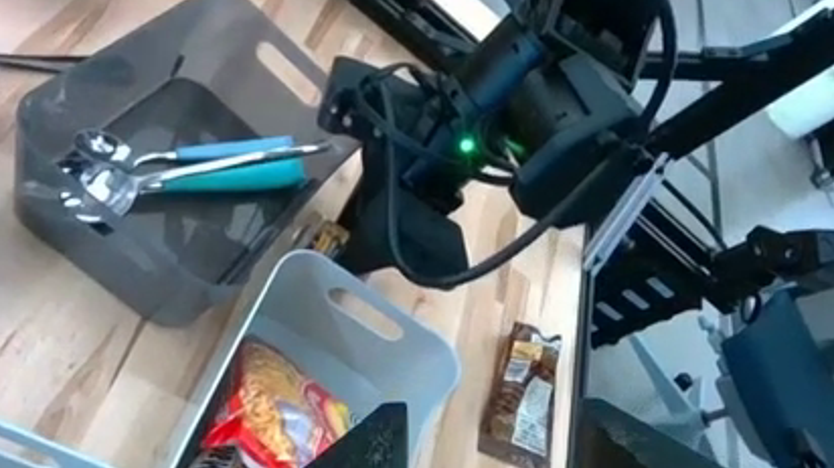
ok so the ramen packet at pixel column 282, row 420 and the dark grey plastic bin at pixel column 179, row 86, which one is further away from the camera in this shot
Reply in plain English.

Looks like the dark grey plastic bin.

What size is the brown packet at pixel column 517, row 418 along its longest edge? Reply in plain English.

I'd guess 0.119 meters.

